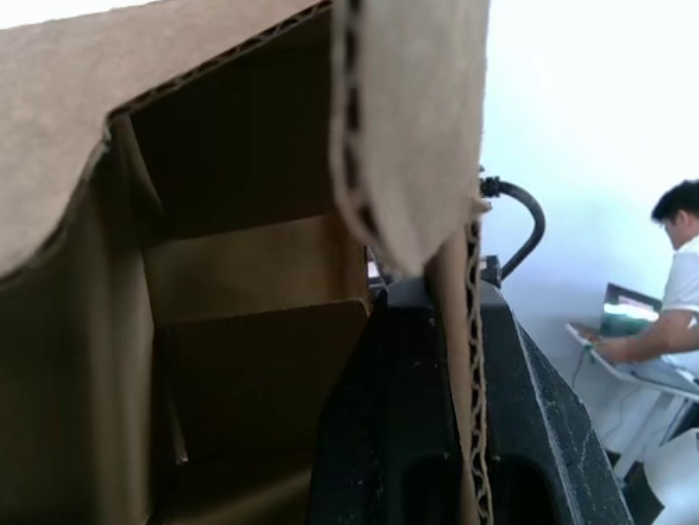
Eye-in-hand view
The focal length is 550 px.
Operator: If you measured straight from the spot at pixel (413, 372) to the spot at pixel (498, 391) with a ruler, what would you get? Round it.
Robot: 1 cm
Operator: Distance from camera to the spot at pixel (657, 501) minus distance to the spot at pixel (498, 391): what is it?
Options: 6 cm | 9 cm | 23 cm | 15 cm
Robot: 23 cm
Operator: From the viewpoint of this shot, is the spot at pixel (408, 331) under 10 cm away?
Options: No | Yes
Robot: Yes
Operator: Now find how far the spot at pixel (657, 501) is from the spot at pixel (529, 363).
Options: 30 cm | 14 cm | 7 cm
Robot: 30 cm
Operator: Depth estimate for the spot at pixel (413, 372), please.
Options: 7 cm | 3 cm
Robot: 7 cm
